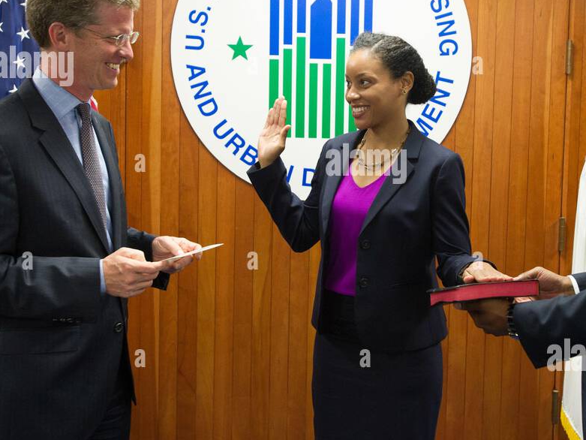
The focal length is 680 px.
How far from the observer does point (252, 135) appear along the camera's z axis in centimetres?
336

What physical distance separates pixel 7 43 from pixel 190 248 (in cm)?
156

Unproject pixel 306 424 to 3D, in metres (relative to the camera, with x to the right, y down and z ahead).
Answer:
(0.07, 1.04, 3.50)

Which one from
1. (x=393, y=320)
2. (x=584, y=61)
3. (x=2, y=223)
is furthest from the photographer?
(x=584, y=61)

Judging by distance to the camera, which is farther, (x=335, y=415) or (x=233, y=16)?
(x=233, y=16)

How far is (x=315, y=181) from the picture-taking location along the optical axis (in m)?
2.55

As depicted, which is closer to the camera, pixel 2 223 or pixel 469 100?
pixel 2 223

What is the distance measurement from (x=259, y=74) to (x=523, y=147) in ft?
4.47

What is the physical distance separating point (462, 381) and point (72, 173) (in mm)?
2384

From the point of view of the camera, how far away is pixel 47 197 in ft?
5.53

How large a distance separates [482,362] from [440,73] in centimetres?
148

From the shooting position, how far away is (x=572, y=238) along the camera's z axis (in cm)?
329

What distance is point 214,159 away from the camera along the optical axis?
3416mm

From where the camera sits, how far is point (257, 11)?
3.28m

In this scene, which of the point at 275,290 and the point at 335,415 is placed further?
the point at 275,290

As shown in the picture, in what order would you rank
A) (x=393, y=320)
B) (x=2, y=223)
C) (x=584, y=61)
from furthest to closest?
1. (x=584, y=61)
2. (x=393, y=320)
3. (x=2, y=223)

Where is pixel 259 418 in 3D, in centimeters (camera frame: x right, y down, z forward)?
(-17, 101, 353)

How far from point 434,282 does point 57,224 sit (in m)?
1.16

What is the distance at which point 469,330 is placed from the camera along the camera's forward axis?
3396mm

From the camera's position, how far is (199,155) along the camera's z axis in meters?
3.42

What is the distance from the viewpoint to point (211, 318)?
351 centimetres

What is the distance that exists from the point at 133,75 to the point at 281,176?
1.29 m

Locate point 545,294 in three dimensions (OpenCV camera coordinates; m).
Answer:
(0.77, 0.23, 2.01)
